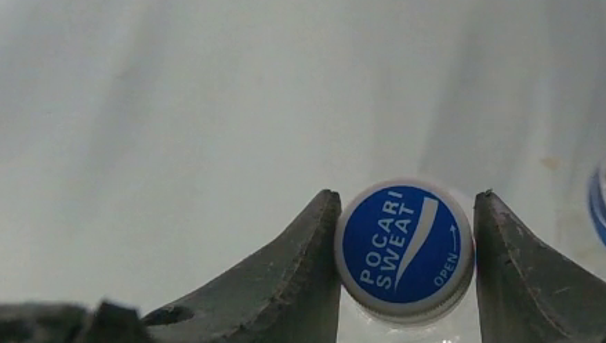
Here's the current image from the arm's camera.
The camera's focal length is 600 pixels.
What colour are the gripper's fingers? The gripper's fingers are dark grey to black.
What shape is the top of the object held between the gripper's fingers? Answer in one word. Round
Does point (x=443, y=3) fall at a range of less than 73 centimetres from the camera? yes
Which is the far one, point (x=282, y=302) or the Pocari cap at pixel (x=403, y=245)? the Pocari cap at pixel (x=403, y=245)
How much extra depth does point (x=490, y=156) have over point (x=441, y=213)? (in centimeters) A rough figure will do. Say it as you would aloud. twenty-eight centimetres
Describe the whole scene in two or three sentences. Two dark gripper fingers are closed around a bottle with a blue Pocari Sweat cap, seen from above. The background is a pale, greyish surface with soft shadows. Part of another blue and white object is visible at the right edge.
